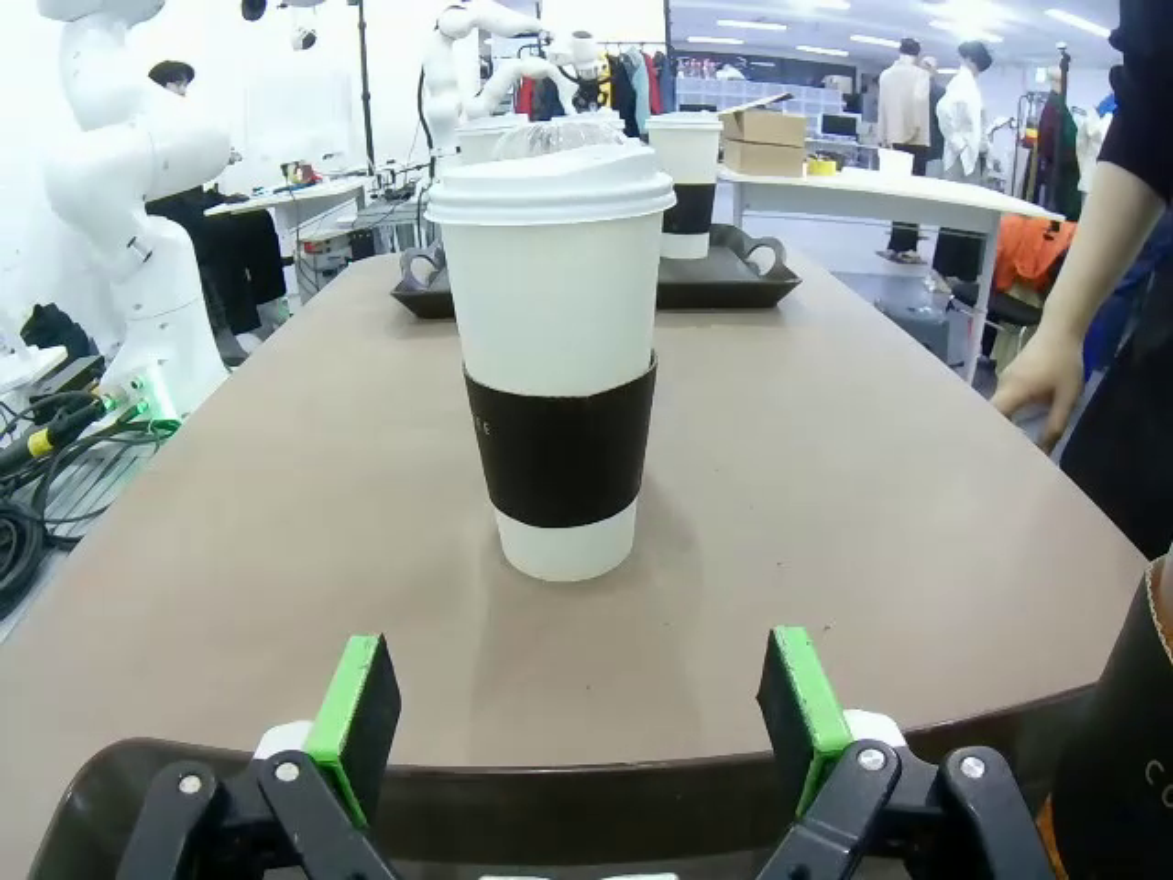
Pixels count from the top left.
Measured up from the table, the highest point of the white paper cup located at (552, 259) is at 0.17 meters.
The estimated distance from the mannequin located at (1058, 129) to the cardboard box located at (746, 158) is 3.21 meters.
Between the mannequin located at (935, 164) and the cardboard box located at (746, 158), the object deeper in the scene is the mannequin.
